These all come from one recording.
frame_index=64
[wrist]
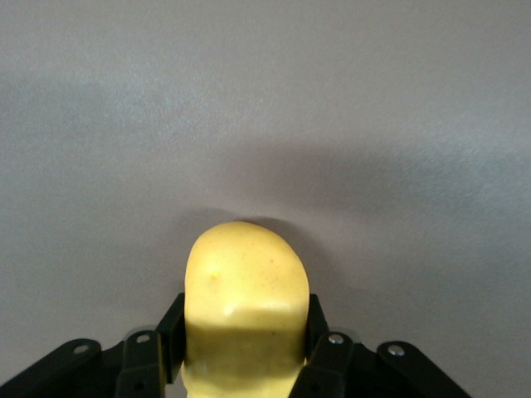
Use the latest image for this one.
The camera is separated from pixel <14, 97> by 0.153 metres.
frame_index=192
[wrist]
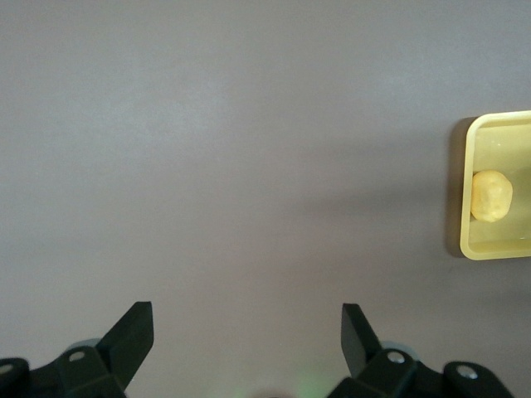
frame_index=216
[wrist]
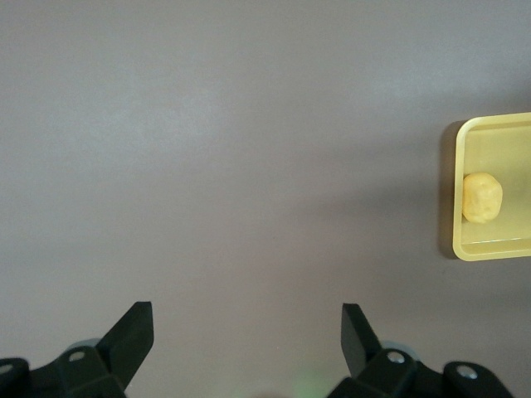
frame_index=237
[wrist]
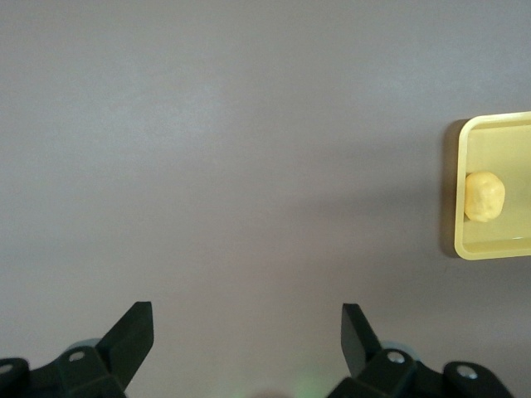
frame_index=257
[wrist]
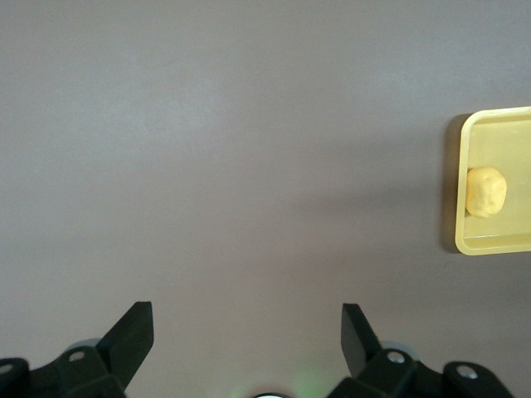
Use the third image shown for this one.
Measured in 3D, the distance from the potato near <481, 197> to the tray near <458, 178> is 0.047 metres.
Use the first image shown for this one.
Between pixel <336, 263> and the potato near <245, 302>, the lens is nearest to the potato near <245, 302>.
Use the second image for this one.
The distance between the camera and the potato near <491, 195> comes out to 0.544 metres.
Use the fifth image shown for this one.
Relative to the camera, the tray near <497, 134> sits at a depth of 0.565 metres.
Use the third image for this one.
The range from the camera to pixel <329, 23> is 0.529 metres.
